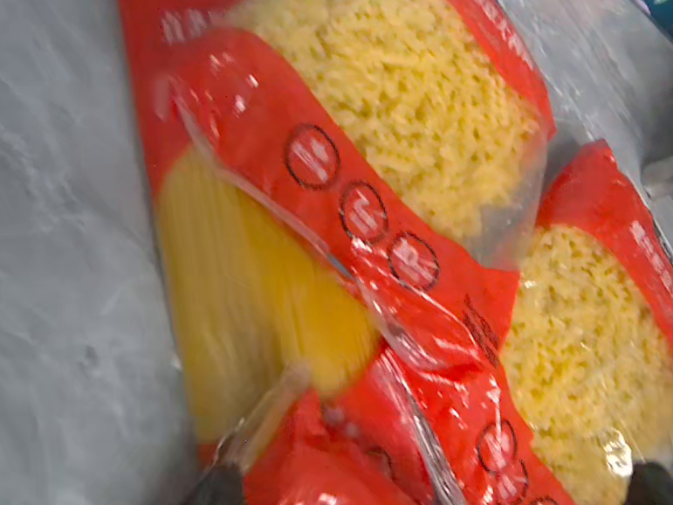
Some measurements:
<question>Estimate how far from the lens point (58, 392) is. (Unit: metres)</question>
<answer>Maybe 0.226 metres.</answer>
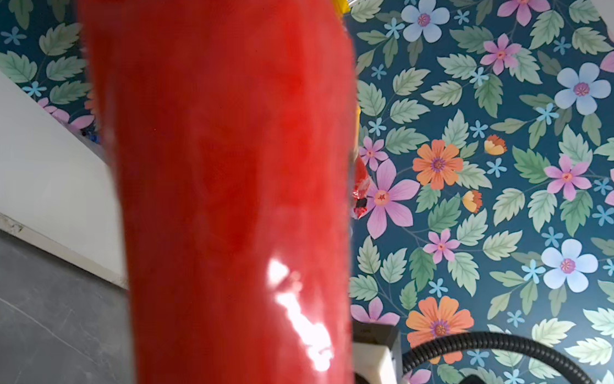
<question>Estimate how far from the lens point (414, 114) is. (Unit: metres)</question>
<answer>Maybe 0.777 metres.</answer>
